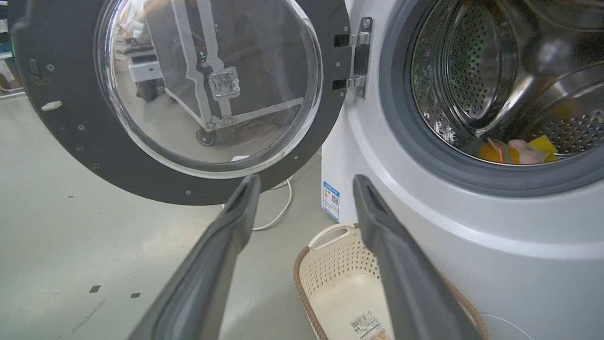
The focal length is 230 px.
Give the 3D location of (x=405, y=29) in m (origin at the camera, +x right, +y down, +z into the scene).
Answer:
(0.166, -0.222, 0.362)

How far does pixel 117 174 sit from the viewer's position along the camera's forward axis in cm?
33.3

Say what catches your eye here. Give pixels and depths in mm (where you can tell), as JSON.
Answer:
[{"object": "metal hinge", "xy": [358, 61], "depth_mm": 432}, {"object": "door", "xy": [57, 132]}]

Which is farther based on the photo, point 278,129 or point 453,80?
point 453,80

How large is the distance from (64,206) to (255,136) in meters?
0.946

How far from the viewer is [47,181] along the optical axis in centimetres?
99.0

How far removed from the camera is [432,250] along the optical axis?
0.432 meters

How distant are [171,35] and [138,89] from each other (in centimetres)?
8.5

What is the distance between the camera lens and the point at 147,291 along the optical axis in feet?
1.865

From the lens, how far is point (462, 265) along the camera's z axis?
0.390 metres

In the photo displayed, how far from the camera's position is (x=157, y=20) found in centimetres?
28.3

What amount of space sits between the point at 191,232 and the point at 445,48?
0.933 m

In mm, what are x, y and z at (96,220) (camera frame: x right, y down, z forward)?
(-710, 180, 776)

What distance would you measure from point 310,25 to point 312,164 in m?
0.701

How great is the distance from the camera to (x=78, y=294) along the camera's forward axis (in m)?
0.560

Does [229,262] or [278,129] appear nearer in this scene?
[229,262]

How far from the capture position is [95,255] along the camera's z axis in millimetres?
656

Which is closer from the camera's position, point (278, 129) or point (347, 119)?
point (278, 129)
